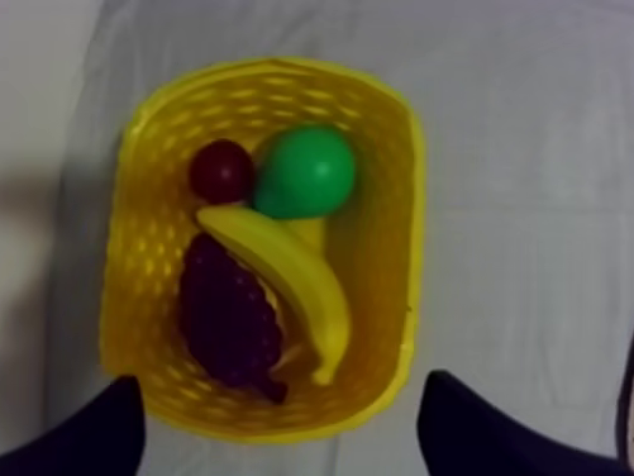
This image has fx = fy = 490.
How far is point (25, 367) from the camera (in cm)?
36.2
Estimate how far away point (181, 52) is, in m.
0.410
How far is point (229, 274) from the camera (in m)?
0.348
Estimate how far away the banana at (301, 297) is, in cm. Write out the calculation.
Actual size ≈ 13.0 cm
Edge pixels: (238, 208), (343, 356)
Size in the image = √((343 - 238)² + (356 - 208)²) = 181 px
Distance = focal length × actual size / size in the image = 490 × 13.0 / 181 = 35.2 cm
